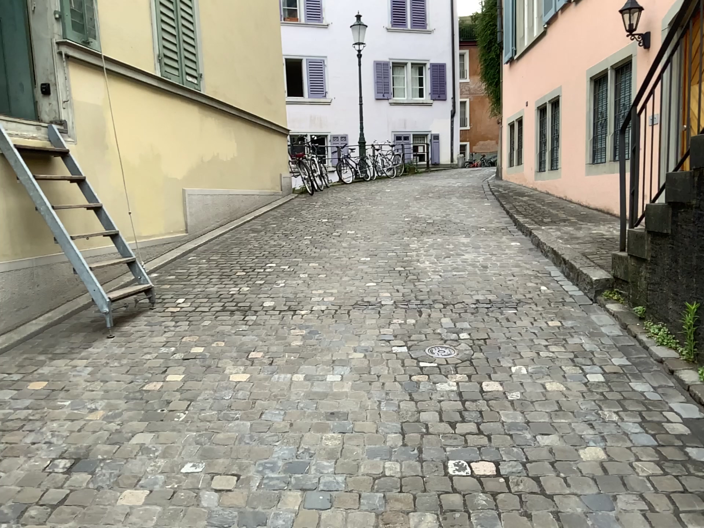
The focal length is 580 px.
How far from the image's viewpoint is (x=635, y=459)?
2393mm

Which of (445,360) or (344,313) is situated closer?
(445,360)

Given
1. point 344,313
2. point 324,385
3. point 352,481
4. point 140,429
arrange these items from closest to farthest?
point 352,481 → point 140,429 → point 324,385 → point 344,313

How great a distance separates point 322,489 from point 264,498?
0.72ft

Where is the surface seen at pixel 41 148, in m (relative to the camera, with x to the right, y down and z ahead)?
(-2.24, -0.85, 4.28)

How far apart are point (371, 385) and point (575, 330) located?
4.99ft

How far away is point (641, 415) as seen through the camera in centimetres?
272

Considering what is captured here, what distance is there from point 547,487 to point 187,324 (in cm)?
266

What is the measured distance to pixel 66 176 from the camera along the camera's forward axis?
13.9 ft

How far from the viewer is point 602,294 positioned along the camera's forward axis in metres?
4.27

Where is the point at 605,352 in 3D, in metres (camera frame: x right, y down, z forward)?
(1.52, 0.51, 3.40)

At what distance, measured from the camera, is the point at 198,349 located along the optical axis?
3.62 m

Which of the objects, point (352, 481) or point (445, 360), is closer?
point (352, 481)

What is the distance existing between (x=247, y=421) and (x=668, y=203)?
2.53 m

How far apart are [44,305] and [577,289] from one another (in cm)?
402

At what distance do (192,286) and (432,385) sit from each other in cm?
264

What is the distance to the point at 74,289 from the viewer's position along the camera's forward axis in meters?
4.36

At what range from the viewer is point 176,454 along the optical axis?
2486mm

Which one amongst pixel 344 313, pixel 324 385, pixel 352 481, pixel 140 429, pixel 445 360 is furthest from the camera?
pixel 344 313

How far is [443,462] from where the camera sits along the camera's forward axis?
2393mm

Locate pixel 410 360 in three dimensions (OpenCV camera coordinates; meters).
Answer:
(0.37, 0.56, 3.38)

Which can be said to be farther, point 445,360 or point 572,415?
point 445,360

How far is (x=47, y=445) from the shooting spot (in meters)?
2.55
